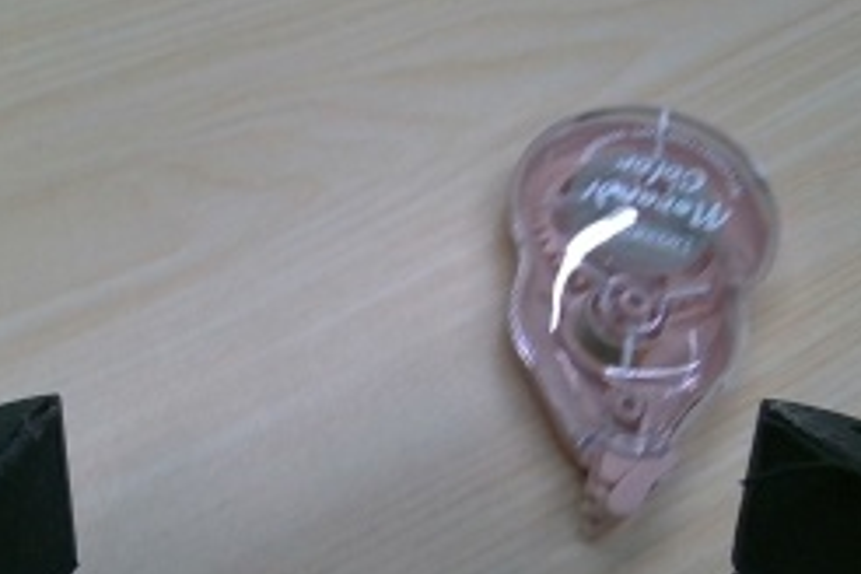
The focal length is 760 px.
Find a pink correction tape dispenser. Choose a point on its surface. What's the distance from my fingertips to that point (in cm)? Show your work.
Where the fingertips would meet: at (401, 442), depth ≈ 11.4 cm
Pink correction tape dispenser: at (652, 246), depth ≈ 15.1 cm
Forward = object depth - fingertip depth = 15.1 - 11.4 = 3.7 cm
Right of the fingertips ≈ 5.3 cm
Down from the fingertips ≈ -3.7 cm
Straight-line distance = √(forward² + right² + down²) = √(3.7² + 5.3² + (-3.7)²) = 7.4 cm
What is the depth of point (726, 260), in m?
0.151
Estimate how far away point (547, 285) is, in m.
0.148
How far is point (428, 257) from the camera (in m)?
0.157
